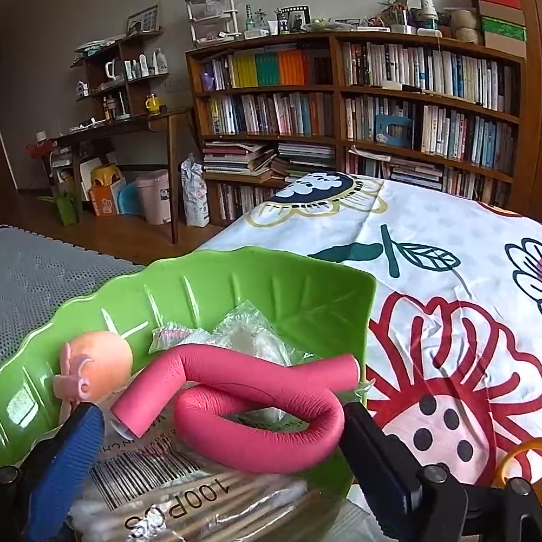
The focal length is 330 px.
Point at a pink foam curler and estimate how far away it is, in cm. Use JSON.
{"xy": [236, 383], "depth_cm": 10.9}
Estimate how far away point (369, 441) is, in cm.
8.7
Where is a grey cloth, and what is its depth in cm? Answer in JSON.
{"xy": [29, 273], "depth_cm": 102.3}
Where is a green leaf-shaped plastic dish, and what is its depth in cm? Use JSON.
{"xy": [315, 302], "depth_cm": 18.5}
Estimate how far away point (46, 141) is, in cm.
270.9
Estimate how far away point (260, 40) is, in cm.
115.5
